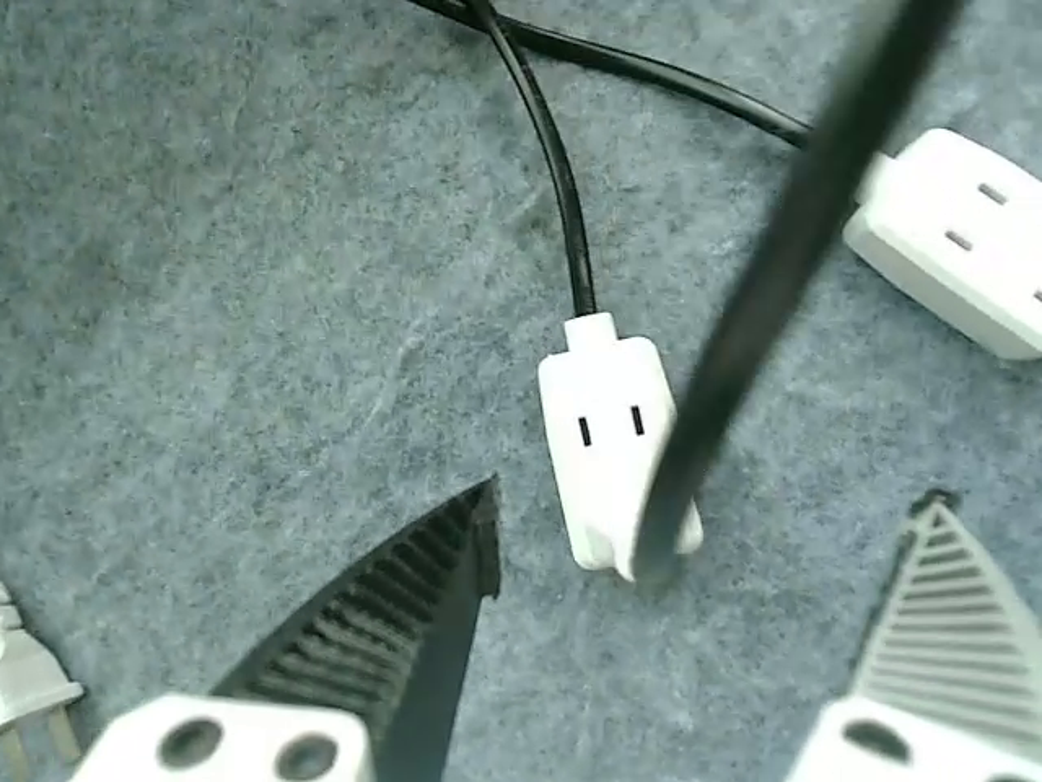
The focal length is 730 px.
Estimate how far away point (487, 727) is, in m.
0.19
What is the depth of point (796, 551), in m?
0.18
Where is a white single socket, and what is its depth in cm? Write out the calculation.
Location: (612, 442)
Edge pixels: (594, 315), (630, 555)
Apparent size = √((630 - 594)² + (555 - 315)²) = 243 px
Physical size ≈ 5.5 cm
Distance = focal length × physical size / apparent size = 730 × 5.5 / 243 = 16.5 cm
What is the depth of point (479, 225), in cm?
19.0
